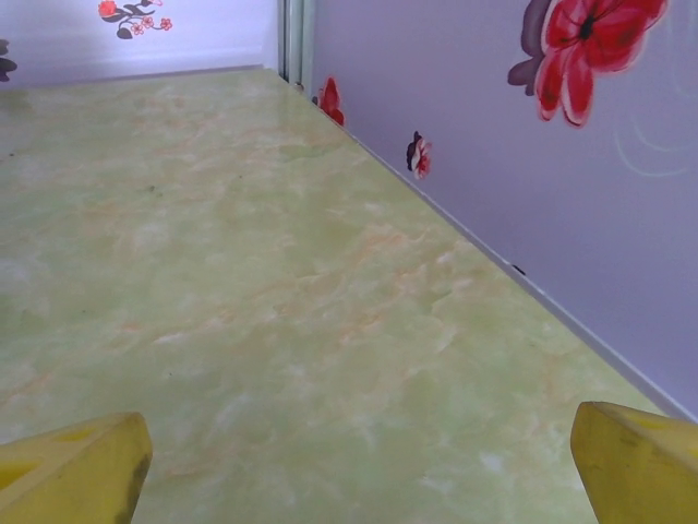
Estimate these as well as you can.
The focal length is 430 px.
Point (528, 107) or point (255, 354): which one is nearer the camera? Closer: point (255, 354)
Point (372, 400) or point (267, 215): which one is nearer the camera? Closer: point (372, 400)
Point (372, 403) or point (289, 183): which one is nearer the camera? Closer: point (372, 403)
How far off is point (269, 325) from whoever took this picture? Roughly 23 centimetres.
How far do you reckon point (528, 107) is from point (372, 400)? Estimated: 24 centimetres.
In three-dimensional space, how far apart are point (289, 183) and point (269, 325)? Best guess: 14 centimetres.
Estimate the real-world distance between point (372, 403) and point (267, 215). About 16 centimetres apart.
